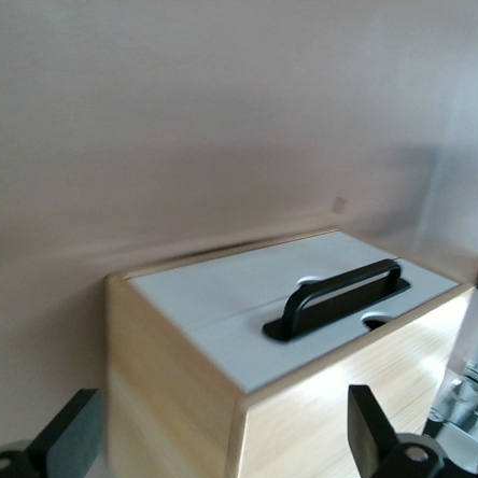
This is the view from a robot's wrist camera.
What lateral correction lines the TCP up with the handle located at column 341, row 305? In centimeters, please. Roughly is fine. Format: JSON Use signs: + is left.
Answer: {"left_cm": -9}
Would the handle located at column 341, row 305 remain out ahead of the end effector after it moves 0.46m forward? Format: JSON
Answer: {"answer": false}
